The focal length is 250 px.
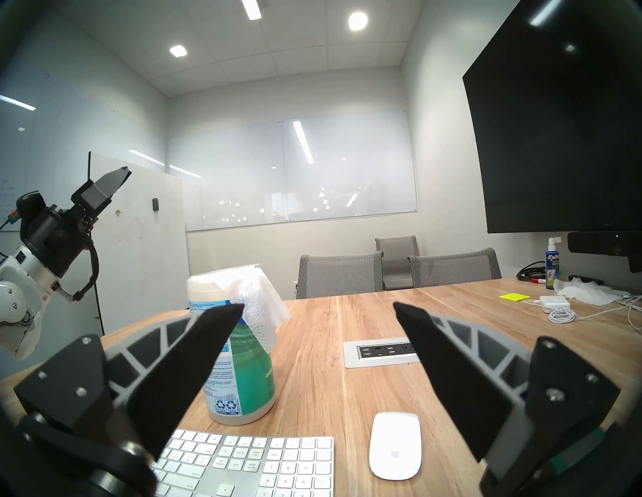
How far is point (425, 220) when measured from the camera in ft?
8.231

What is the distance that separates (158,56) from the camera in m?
2.116

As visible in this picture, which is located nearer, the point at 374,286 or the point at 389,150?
the point at 374,286

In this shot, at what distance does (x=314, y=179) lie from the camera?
280.2 centimetres

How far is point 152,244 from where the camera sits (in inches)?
86.08

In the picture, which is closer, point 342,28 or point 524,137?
point 524,137

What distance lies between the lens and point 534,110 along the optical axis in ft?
2.583

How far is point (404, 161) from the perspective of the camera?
270.9 cm

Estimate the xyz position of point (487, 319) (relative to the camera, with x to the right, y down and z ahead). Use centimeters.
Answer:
(45.6, 20.5, 60.0)

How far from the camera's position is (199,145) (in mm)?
2910

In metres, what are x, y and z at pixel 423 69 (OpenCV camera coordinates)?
(0.996, -1.632, 2.058)

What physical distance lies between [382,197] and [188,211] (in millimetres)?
2346

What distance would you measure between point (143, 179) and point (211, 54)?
1512mm

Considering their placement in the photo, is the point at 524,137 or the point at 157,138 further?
the point at 157,138

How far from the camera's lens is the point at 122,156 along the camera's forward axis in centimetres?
216.0

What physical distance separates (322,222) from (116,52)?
2.866m

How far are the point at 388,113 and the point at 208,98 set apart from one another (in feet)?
7.407

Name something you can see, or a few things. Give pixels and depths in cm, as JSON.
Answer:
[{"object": "keyboard", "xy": [250, 461], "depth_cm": 23.5}]
